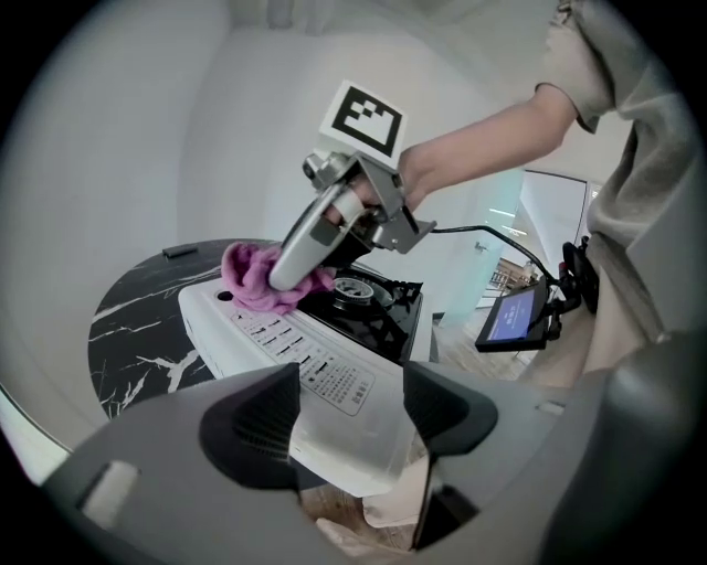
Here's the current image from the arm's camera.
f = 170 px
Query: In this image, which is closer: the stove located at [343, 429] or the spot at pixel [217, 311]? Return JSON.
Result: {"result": "stove located at [343, 429]"}
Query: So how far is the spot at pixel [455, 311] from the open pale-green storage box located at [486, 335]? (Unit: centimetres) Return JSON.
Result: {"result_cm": null}
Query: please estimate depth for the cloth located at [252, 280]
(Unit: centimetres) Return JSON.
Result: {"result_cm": 13}
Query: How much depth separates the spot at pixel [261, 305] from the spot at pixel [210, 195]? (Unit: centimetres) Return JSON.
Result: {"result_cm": 55}
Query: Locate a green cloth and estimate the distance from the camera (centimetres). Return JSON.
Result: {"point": null, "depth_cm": null}
